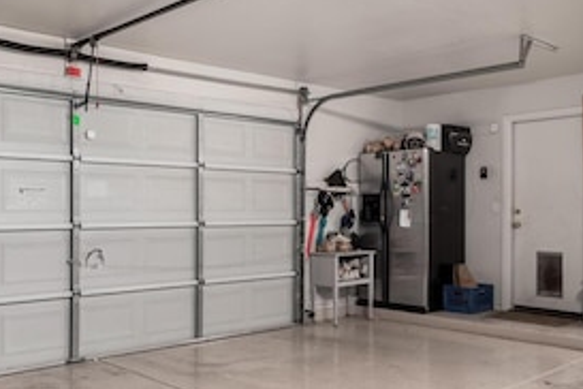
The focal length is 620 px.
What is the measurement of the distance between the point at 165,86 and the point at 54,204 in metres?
1.51

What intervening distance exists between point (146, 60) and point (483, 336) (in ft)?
13.6

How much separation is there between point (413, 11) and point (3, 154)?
3226mm

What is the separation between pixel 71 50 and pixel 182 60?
115 centimetres

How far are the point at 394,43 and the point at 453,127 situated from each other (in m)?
2.25

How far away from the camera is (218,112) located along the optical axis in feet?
19.7

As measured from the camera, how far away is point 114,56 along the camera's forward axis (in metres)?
5.38

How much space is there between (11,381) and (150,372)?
1.00 metres

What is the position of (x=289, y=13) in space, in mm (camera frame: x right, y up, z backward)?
(-21, 1290, -4447)

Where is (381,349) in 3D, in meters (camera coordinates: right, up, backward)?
(0.79, -1.38, -5.48)

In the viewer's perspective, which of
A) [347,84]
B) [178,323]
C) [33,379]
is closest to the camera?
[33,379]

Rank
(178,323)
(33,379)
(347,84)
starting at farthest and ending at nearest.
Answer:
(347,84) → (178,323) → (33,379)

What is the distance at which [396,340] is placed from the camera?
584cm

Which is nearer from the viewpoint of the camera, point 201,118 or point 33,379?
point 33,379

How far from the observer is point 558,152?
6720 millimetres

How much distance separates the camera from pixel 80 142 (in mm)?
5075

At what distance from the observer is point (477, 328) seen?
6119 millimetres

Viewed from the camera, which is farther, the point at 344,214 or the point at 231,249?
the point at 344,214

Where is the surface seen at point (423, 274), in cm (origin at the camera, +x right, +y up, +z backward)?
(146, -89, -686)

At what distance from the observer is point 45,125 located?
16.1ft

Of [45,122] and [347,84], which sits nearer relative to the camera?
[45,122]

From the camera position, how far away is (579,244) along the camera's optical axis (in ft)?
21.5

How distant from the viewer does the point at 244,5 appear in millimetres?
4258
